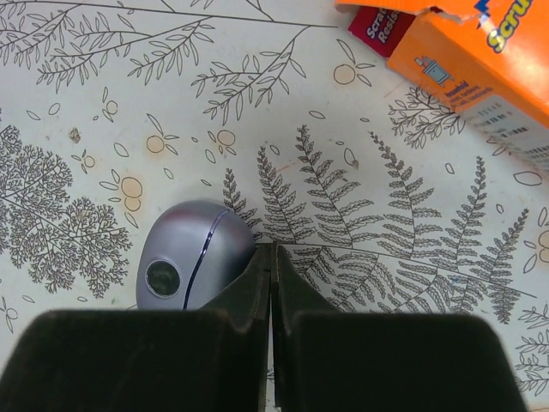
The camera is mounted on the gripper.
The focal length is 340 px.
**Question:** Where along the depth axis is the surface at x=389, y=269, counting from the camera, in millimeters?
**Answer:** ~146 millimeters

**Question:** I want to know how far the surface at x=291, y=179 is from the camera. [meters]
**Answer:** ~0.147 meters

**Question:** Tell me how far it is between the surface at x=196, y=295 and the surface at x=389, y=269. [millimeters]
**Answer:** ~82 millimeters

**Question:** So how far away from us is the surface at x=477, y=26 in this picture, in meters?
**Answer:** ~0.088 meters

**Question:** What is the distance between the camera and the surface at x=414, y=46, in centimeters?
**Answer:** ~10.7 centimeters

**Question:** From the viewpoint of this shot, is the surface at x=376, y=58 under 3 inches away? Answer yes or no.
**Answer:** No

